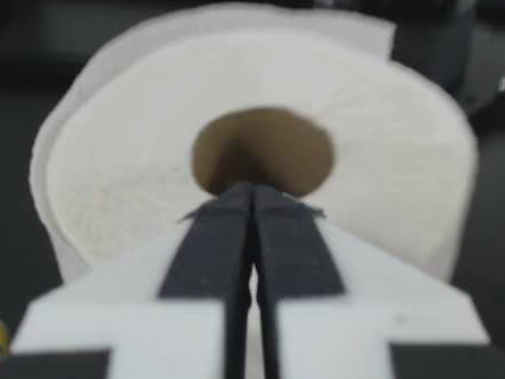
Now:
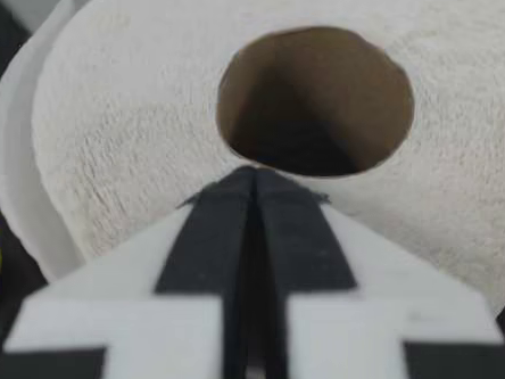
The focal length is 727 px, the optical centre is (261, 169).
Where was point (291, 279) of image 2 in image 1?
on the gripper
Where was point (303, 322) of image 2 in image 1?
moved
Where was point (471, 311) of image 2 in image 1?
on the gripper
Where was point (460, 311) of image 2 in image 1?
on the gripper
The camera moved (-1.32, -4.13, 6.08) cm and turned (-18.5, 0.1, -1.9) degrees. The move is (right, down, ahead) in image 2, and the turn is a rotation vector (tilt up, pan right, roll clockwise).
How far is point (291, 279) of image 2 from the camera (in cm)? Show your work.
Same point in image 1: it moves with the camera, so can't triangulate
Depth ≈ 7.3 cm
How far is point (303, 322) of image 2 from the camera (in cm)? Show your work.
Same point in image 1: it moved, so can't triangulate
Depth ≈ 6.6 cm
